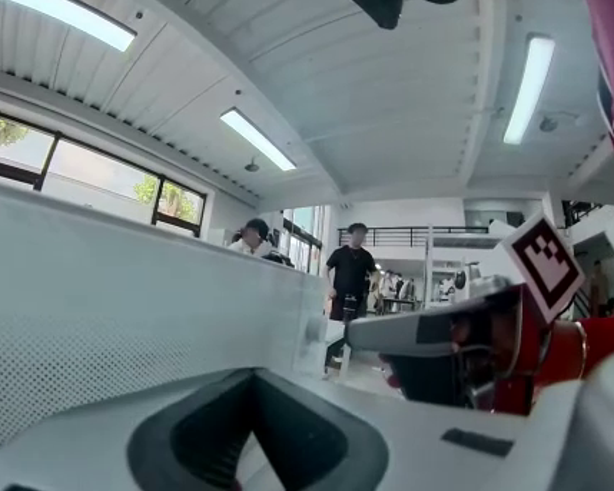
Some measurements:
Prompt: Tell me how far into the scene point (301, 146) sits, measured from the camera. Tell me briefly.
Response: 253 centimetres, roughly.

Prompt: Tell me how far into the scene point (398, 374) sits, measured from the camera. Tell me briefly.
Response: 16 centimetres, roughly.

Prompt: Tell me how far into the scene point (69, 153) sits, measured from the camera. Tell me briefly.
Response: 159 centimetres, roughly.

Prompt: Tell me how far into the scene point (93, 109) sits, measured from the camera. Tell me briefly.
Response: 161 centimetres, roughly.

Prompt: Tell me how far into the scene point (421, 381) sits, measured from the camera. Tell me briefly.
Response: 15 centimetres, roughly.

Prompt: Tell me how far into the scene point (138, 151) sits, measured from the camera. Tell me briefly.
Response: 229 centimetres, roughly.

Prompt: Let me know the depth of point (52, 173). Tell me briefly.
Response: The camera is 141 centimetres from point (52, 173).

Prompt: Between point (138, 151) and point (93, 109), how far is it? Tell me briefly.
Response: It's about 82 centimetres.

